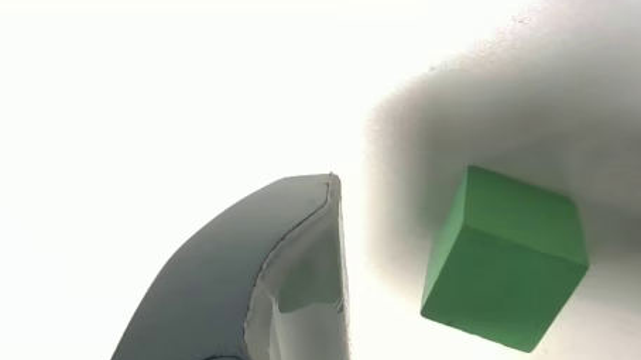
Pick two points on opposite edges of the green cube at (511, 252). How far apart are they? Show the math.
True size ≈ 5.5 cm
Edge pixels: (482, 336), (535, 186)
Size in pixels = √((535 − 482)² + (336 − 186)²) = 159 px
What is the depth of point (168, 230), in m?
0.246
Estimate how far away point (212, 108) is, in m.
0.207
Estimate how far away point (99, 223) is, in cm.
25.4
